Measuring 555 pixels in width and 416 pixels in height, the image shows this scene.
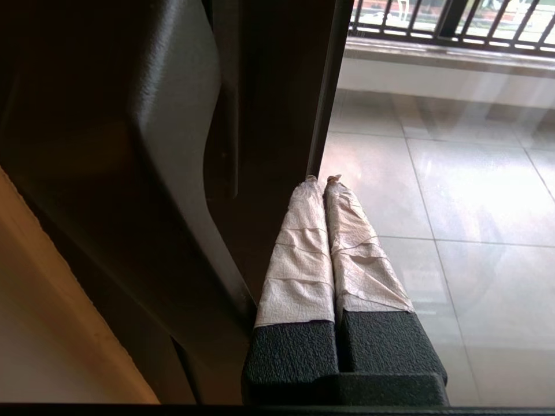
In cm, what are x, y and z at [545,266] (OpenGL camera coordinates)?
(98.6, -21.4, -135.1)

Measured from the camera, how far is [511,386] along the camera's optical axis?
1.080 m

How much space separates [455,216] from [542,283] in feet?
1.227

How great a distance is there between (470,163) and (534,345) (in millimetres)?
809

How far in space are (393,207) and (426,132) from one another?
51.2cm

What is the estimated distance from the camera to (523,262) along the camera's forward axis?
1351 millimetres

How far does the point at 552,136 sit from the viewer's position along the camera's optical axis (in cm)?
178.4

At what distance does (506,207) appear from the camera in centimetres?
151.4

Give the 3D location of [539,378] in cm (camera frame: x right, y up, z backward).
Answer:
(79.2, -51.4, -110.2)

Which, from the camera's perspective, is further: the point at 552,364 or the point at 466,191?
the point at 466,191

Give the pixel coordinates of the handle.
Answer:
(173, 144)

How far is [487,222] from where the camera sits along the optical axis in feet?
4.773

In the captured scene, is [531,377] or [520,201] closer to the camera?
[531,377]

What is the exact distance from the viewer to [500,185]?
62.53 inches

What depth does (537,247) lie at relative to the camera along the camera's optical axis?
140.0cm

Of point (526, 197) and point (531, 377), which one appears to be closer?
point (531, 377)

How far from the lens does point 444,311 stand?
1.209 metres

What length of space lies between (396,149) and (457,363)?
0.932 meters
